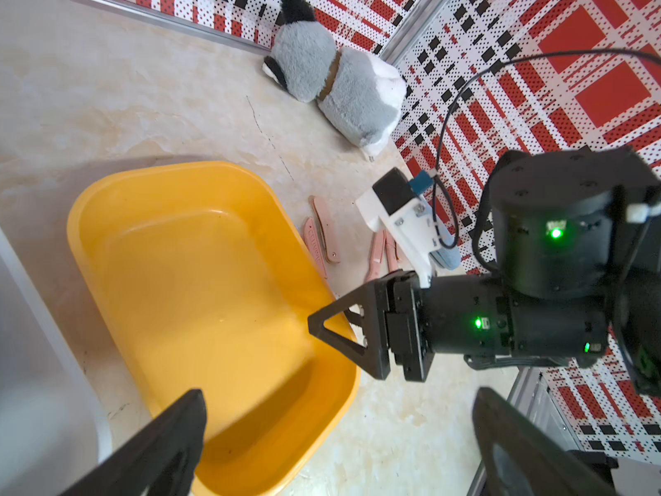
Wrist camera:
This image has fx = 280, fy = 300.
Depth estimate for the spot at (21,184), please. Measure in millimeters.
225 millimeters.

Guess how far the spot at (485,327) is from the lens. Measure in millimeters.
182 millimeters.

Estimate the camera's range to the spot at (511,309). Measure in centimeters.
17.4 centimeters.

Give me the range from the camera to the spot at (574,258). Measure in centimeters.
13.2 centimeters.

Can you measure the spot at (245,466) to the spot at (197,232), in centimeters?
20.2 centimeters.

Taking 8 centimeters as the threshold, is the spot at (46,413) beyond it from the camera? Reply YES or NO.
YES.

